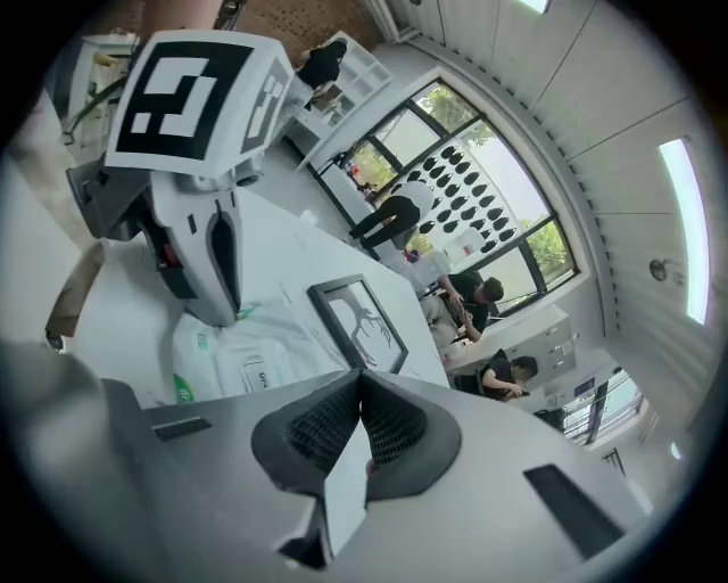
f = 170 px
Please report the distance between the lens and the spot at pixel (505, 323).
202.0 cm.
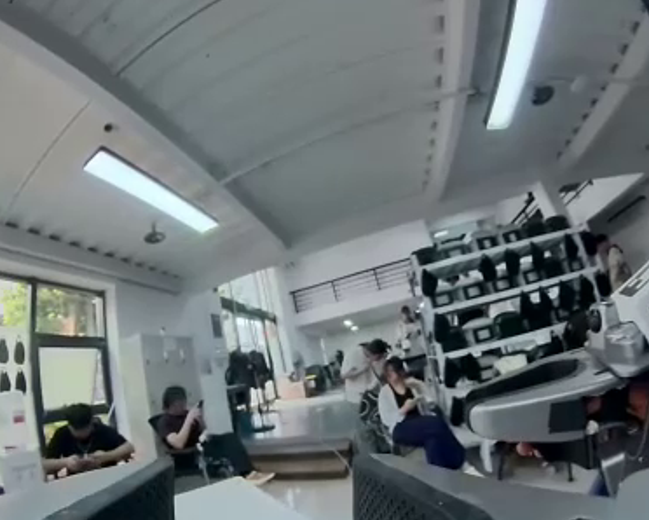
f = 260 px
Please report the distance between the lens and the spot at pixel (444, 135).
230.7 cm.
